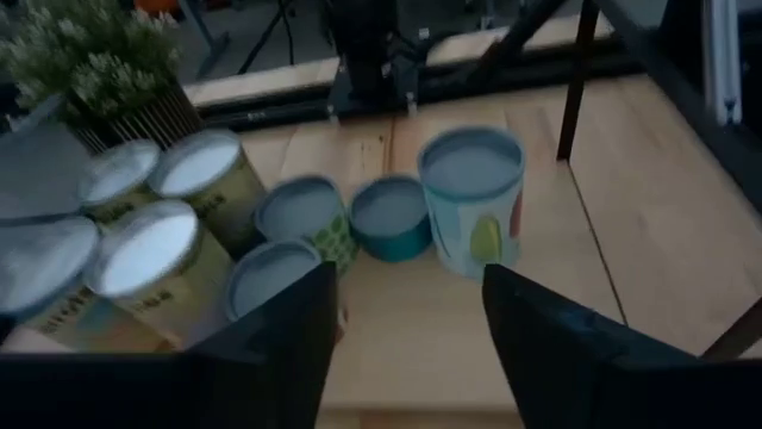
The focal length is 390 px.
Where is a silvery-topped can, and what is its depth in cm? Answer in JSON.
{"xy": [205, 174], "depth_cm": 26.3}
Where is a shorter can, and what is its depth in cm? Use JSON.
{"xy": [114, 191], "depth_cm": 26.7}
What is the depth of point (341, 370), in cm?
25.0
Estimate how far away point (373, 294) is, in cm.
28.4
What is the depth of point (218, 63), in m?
2.799
